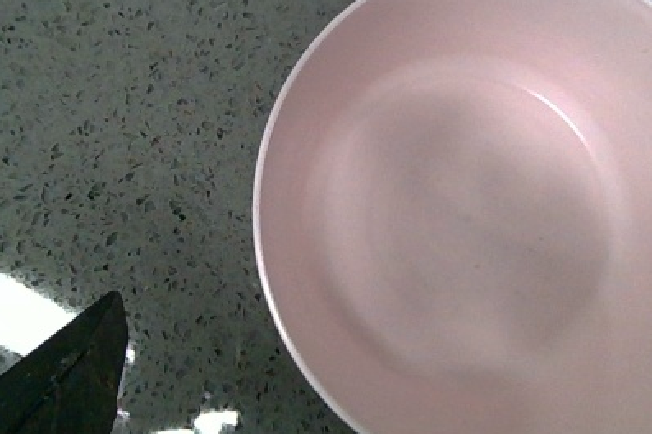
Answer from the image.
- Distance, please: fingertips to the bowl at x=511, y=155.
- 10.4 cm
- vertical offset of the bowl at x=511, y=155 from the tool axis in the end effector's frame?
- 2.4 cm down
